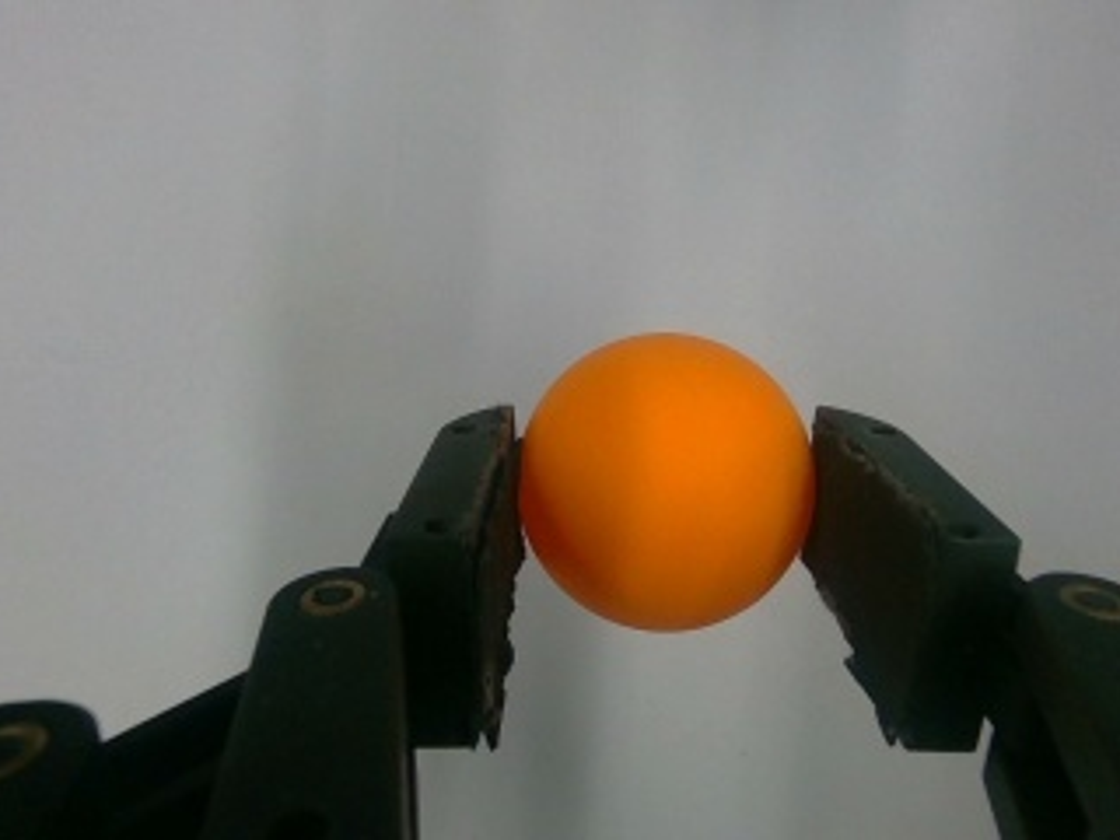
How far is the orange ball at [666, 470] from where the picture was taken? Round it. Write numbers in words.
Three inches

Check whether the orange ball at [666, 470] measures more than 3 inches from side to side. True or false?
False

